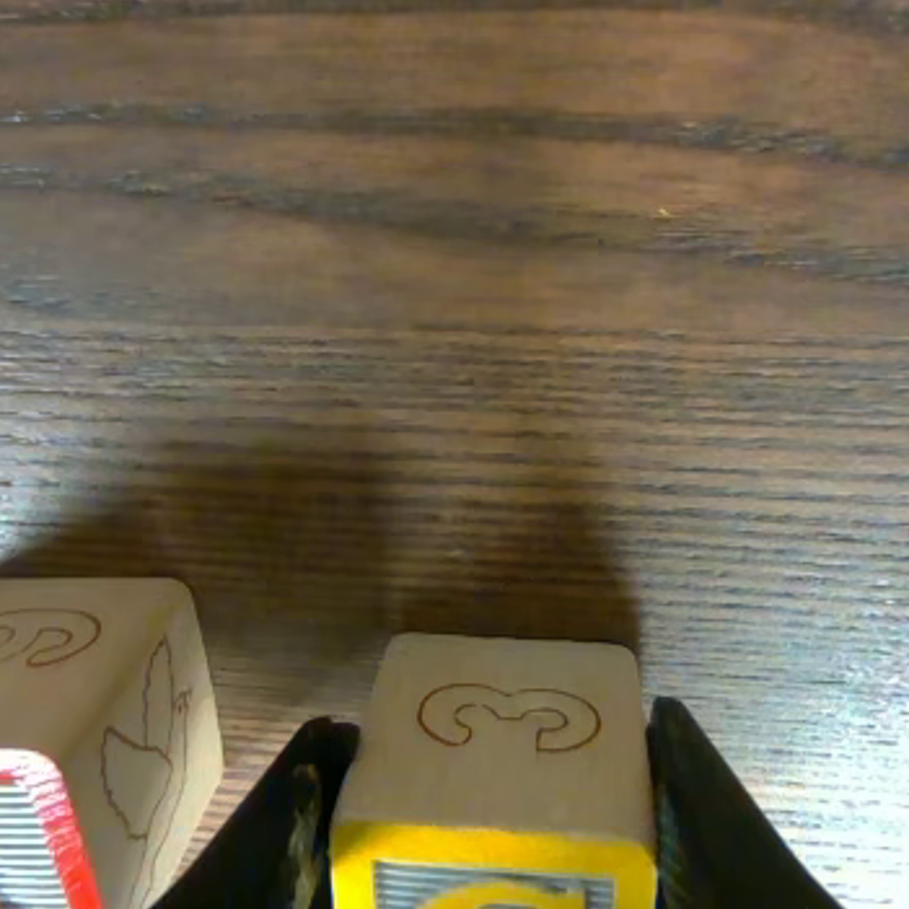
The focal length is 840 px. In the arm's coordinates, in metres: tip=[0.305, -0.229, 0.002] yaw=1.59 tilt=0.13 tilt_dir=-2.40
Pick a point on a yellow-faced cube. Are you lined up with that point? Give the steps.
Yellow-faced cube: pixel (493, 809)
Spot straight below the gripper: (466, 762)
Error right in the picture ≈ 0.003 m
Error up in the picture ≈ 0.009 m (as if seen from straight overhead; perspective puts the point's pixel below the landing spot)
Picture right, in the arm's axes = (cos(yaw), sin(yaw)) = (cos(1.59), sin(1.59)) = (-0.019, 1.000)
Picture up, in the arm's axes = (-sin(yaw), cos(yaw)) = (-1.000, -0.019)
Move = error right × picture right + error up × picture up = 0.003 × (-0.019, 1.000) + 0.009 × (-1.000, -0.019) = (-0.009, 0.003) m
New position = tip + move = (0.305, -0.229) + (-0.009, 0.003) = (0.296, -0.226) m
Distance to move = √((-0.009)² + 0.003²) = 0.009 m
Lined up (within 0.02 m)? 0.009 < 0.02, so yes
